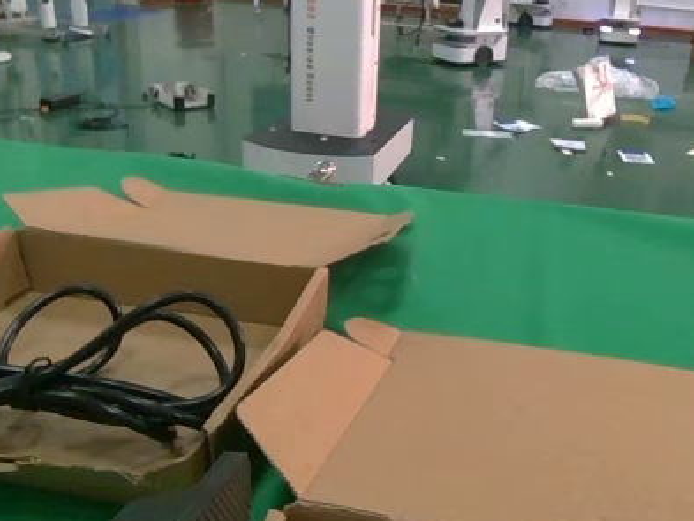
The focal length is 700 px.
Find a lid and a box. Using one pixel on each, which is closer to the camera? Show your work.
Lid: pixel (233, 228), depth ≈ 63.0 cm
Box: pixel (256, 255), depth ≈ 52.4 cm
Depths: 52.4 < 63.0
Answer: box
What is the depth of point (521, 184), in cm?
314.2
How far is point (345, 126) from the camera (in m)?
2.672
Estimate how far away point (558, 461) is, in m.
0.359
